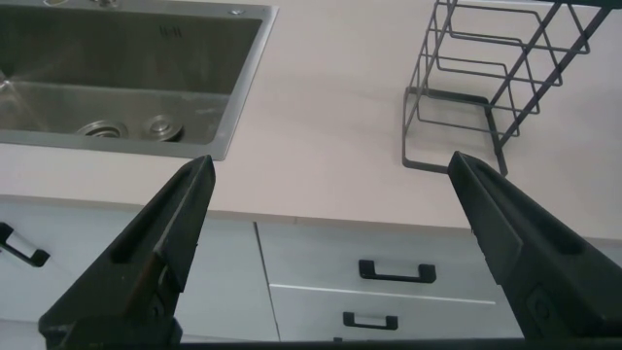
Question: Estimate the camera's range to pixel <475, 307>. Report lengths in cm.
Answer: Pixel <475, 307> has a depth from the camera of 52.7 cm.

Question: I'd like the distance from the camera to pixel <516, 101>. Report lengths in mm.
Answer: The depth of pixel <516, 101> is 408 mm.

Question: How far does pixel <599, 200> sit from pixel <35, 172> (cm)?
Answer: The distance from pixel <35, 172> to pixel <599, 200> is 61.4 cm.

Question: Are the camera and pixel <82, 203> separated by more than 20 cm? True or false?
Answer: true

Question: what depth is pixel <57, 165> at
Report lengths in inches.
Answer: Pixel <57, 165> has a depth from the camera of 13.4 in.

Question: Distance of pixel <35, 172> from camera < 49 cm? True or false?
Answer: true

